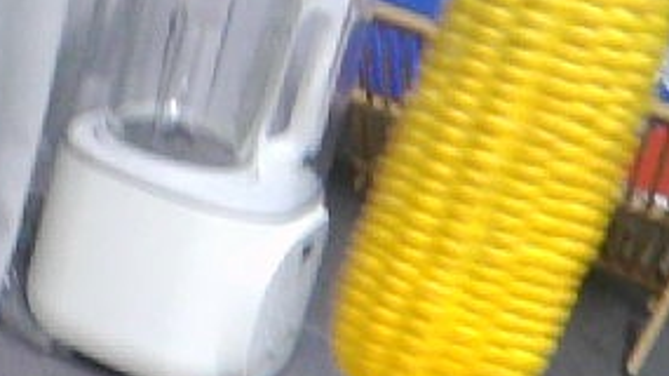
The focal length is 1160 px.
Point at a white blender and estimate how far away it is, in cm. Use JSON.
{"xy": [184, 224], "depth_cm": 84.6}
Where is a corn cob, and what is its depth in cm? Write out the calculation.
Pixel: (487, 219)
Edges: (419, 89), (620, 173)
Apparent size = √((620 − 419)² + (173 − 89)²) = 218 px
True size ≈ 4.5 cm
Distance = focal length × true size / apparent size = 1160 × 4.5 / 218 = 23.9 cm
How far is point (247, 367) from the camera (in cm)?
90.4
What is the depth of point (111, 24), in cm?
84.8
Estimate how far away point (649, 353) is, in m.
1.27
